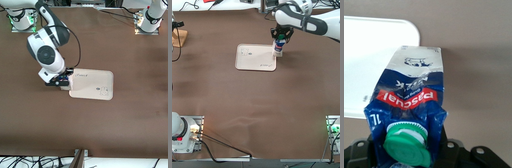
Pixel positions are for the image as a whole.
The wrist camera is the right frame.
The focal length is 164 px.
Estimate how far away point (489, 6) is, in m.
0.301
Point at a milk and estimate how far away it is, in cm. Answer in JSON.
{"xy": [410, 96], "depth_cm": 13.4}
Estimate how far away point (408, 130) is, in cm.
10.6
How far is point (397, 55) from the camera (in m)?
0.230
